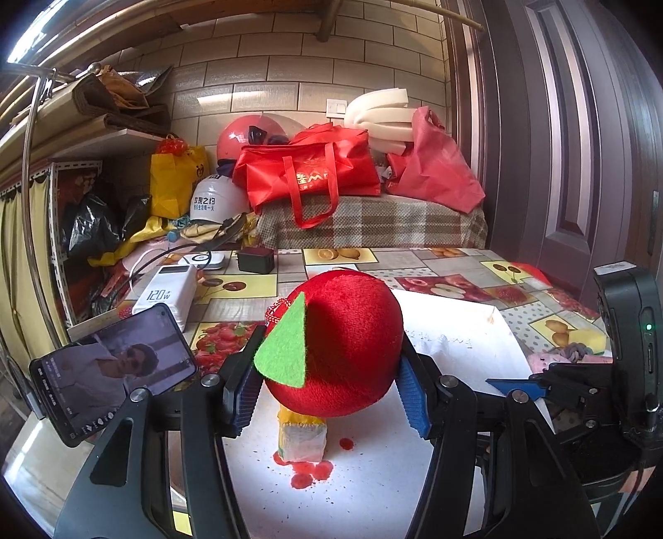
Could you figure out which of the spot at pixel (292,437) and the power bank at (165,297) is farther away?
Given the spot at pixel (292,437) and the power bank at (165,297), the farther one from the lens is the power bank at (165,297).
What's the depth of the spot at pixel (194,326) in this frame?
The spot at pixel (194,326) lies at roughly 29.0 cm from the camera.
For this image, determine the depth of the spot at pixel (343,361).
The depth of the spot at pixel (343,361) is 7.9 cm.
